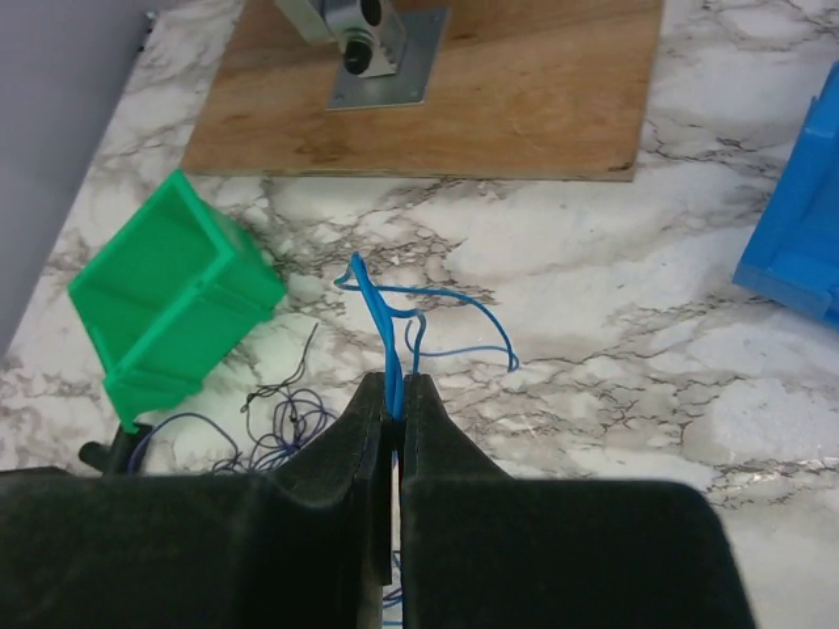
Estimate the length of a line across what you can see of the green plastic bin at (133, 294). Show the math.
Physical size ≈ 13.1 cm
Edge pixels: (103, 249), (218, 362)
Apparent size = √((218 − 103)² + (362 − 249)²) = 161 px
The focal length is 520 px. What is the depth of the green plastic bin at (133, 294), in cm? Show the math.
Depth = focal length × physical size / apparent size = 520 × 13.1 / 161 = 42.3 cm
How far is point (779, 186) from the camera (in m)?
0.220
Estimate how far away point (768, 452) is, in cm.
26.7
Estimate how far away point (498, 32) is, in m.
0.410
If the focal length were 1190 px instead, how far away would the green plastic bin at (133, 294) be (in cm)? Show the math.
Depth = focal length × physical size / apparent size = 1190 × 13.1 / 161 = 96.8 cm
